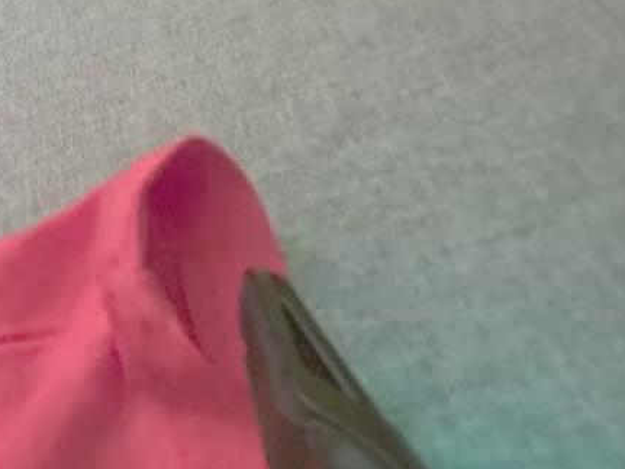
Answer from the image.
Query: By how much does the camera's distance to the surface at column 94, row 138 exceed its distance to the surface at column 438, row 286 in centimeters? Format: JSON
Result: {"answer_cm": 3.1}
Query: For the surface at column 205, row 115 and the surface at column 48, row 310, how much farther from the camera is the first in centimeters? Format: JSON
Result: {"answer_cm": 2.6}
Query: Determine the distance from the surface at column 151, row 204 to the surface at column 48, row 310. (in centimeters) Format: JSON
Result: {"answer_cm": 2.7}
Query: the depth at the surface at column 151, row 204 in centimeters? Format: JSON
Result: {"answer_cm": 11.7}
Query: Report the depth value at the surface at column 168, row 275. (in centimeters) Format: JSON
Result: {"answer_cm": 11.6}
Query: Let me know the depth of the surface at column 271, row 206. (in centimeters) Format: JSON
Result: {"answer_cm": 12.9}
